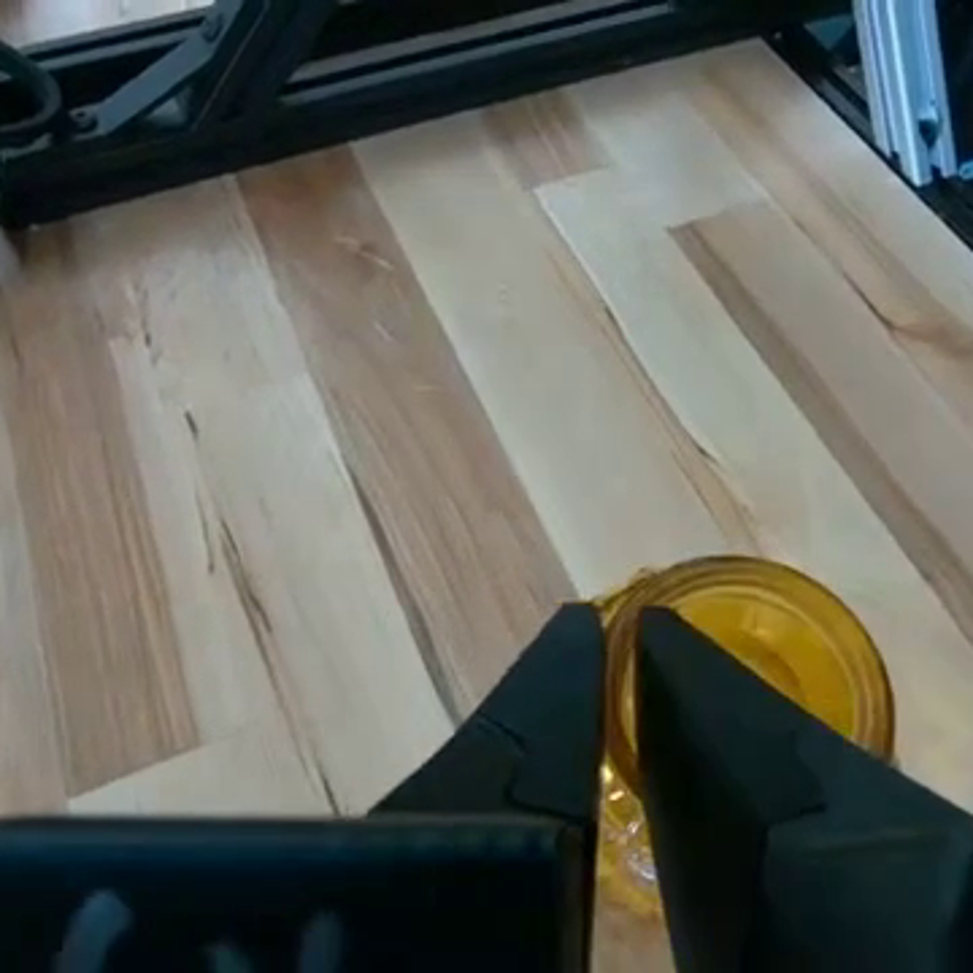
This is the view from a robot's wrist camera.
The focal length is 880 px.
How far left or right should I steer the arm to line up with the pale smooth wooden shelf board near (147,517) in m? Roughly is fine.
left: 0.12
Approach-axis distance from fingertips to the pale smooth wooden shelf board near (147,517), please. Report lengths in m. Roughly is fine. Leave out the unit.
0.13
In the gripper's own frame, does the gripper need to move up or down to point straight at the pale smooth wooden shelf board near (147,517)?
down
